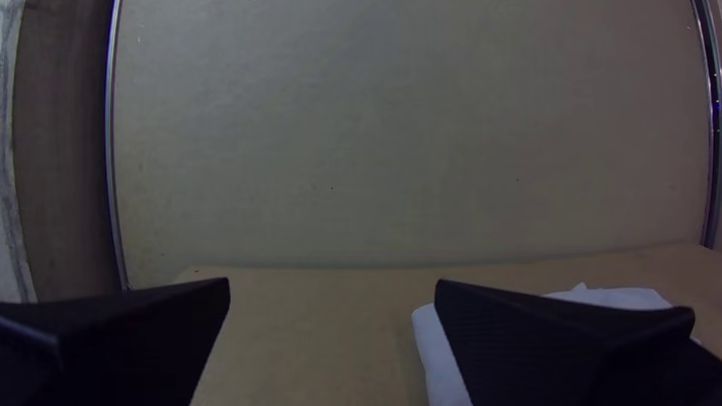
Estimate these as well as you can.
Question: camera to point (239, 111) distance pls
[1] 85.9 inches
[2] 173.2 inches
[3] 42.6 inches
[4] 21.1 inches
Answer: [4]

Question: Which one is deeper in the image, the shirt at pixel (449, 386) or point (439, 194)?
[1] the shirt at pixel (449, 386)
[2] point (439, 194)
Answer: [2]

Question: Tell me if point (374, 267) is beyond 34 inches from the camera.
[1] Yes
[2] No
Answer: [2]

